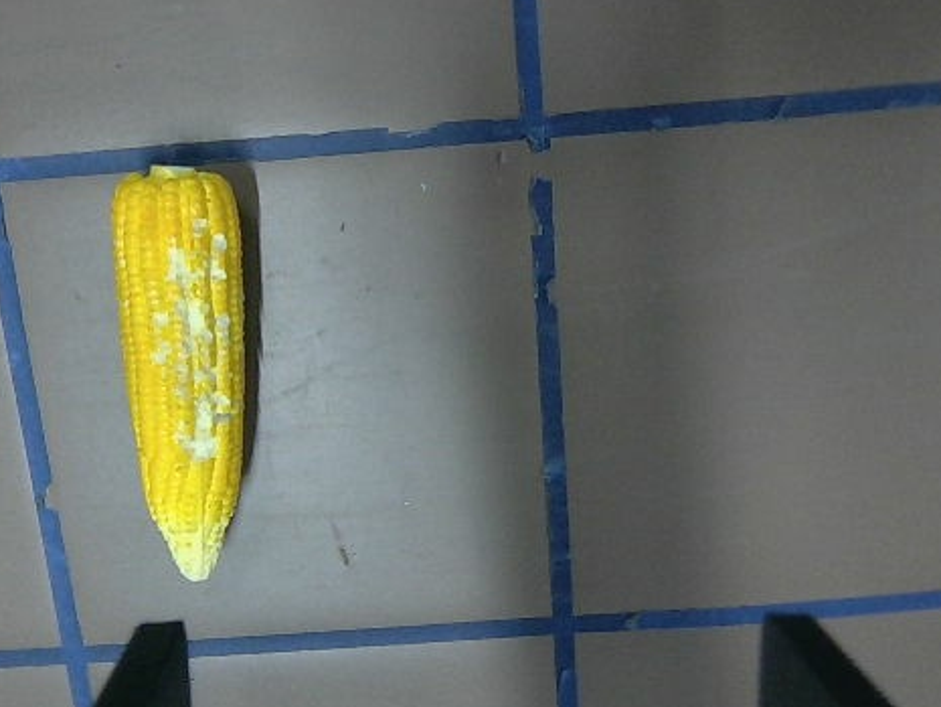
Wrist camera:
Could you tell me the side and height adjustment to line the gripper up with the corn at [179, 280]? [mm] A rough figure will do. Answer in a sentence. -> Relative to where the gripper currently aims, the corn lies 100 mm left and 42 mm up.
By how much should the gripper move forward to bring its tips level with the corn? [mm] A rough figure will do. Answer in a sentence. -> To be level with the corn, the gripper must still advance 219 mm.
